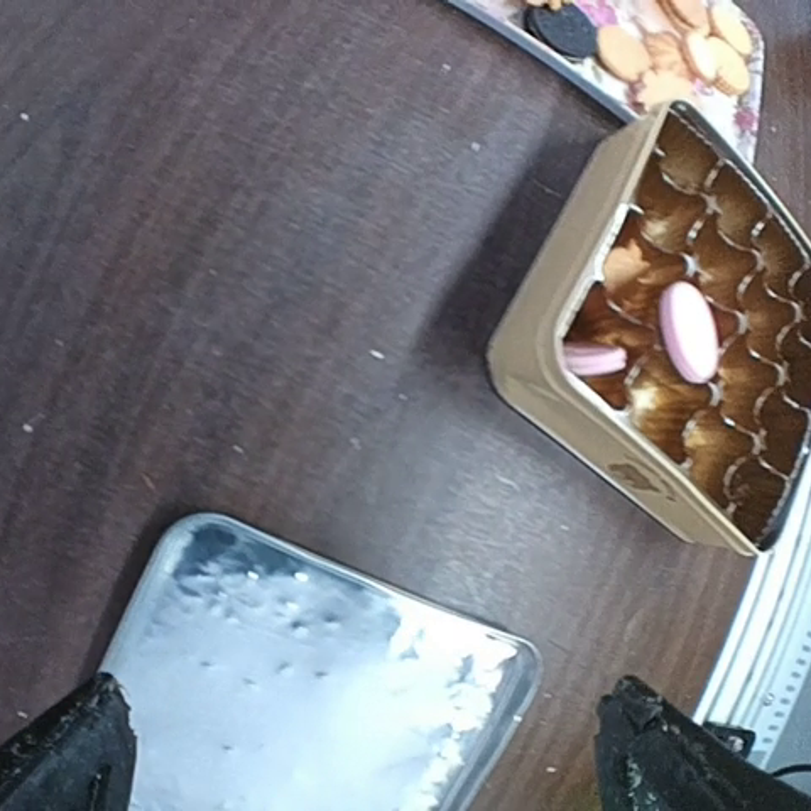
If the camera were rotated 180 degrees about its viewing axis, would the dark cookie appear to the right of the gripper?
No
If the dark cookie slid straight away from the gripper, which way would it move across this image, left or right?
Right
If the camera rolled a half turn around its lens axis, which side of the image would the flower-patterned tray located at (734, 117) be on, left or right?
Left
